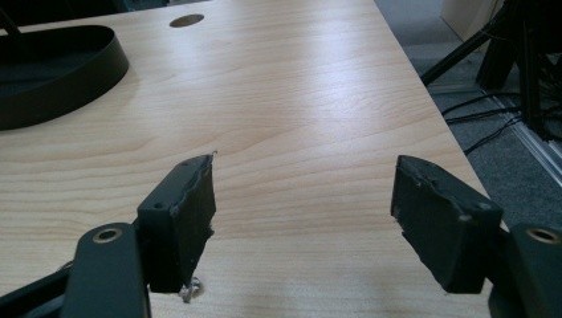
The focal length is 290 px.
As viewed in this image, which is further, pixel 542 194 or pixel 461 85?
pixel 461 85

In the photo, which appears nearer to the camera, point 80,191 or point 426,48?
point 80,191

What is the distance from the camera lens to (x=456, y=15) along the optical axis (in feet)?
5.473

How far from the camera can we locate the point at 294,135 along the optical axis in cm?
19.2

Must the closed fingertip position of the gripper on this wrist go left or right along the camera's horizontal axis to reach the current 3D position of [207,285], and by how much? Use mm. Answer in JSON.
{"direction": "left", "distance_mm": 41}

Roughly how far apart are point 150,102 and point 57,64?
191 mm

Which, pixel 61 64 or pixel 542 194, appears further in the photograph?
pixel 542 194

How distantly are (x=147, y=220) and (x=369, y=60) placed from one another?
0.234m

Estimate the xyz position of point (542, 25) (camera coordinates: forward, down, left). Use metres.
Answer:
(0.963, -0.450, -0.883)

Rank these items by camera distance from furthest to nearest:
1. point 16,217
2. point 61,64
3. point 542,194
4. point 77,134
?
1. point 542,194
2. point 61,64
3. point 77,134
4. point 16,217

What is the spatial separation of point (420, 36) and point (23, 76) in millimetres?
1967

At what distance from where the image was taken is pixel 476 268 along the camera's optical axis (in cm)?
6.7

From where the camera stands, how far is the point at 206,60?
0.972 ft

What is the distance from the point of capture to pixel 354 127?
18.9 centimetres

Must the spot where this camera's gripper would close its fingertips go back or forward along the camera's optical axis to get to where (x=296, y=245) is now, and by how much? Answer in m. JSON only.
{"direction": "forward", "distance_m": 0.023}

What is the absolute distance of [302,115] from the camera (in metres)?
0.206

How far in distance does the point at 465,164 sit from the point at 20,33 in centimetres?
46.9

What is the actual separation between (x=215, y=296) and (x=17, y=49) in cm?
41.8

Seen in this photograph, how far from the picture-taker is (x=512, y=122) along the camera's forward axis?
1.175 m

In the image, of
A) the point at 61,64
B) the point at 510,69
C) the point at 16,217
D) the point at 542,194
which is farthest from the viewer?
the point at 510,69

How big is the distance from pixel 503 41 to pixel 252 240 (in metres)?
1.511

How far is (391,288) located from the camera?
116mm

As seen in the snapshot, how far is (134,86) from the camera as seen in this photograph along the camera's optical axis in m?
0.277

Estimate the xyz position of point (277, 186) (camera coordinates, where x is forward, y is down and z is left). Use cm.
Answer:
(16.3, 1.5, 0.1)

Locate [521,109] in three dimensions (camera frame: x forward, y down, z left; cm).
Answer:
(105.8, -18.7, -89.6)

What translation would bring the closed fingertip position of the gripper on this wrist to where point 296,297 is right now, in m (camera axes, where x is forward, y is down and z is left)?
(0.006, 0.049, 0.002)

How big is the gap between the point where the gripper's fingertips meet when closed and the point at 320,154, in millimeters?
67
